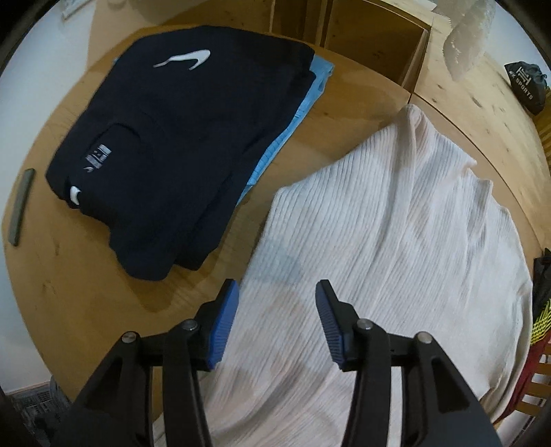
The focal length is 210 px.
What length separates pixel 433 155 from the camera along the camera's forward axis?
161mm

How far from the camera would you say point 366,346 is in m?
0.060

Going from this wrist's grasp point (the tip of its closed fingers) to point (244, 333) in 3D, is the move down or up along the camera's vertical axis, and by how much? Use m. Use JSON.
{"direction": "down", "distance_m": 0.035}

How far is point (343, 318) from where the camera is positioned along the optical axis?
0.258 feet

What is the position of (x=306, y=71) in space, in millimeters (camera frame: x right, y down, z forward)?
(33, -173, 181)

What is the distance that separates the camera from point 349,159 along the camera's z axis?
15.9 cm

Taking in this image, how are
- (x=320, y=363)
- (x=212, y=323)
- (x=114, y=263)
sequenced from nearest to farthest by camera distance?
1. (x=212, y=323)
2. (x=320, y=363)
3. (x=114, y=263)

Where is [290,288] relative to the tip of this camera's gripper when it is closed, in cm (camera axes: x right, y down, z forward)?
(0.9, 0.3, 1.3)

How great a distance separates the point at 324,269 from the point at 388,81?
0.835ft

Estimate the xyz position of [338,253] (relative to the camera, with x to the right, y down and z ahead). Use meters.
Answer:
(0.044, 0.016, 0.145)

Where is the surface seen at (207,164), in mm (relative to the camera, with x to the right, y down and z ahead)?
(-53, -52, 156)

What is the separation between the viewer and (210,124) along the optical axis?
164mm

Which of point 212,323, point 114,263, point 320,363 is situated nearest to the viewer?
point 212,323

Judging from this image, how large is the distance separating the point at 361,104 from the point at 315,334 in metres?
0.228

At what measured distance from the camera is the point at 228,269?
0.177m

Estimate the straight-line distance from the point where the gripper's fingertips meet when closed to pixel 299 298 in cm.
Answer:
2.1

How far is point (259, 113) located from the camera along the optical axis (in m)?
0.169

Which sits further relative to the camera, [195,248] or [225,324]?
[195,248]

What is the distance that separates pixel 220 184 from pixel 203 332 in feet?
0.378

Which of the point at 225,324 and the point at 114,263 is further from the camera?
the point at 114,263

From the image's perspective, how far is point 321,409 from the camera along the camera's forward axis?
0.119m

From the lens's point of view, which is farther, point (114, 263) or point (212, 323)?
point (114, 263)

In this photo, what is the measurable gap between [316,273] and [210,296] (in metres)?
0.095

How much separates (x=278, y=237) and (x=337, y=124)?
5.12 inches

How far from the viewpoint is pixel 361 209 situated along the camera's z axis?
15.0 centimetres

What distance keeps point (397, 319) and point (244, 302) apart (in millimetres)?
118

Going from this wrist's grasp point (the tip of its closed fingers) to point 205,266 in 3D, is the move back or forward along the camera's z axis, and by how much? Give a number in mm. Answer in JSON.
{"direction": "forward", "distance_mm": 49}
